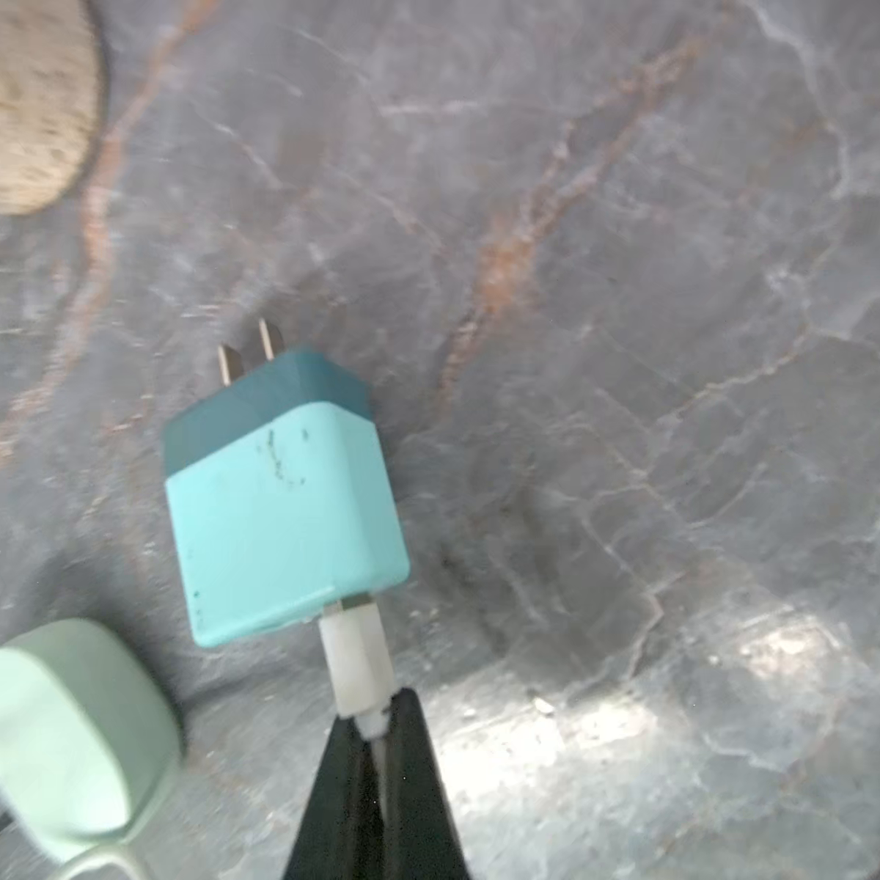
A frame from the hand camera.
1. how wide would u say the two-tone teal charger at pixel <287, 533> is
4.5 centimetres
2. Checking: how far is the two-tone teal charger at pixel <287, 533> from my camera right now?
8.7 centimetres
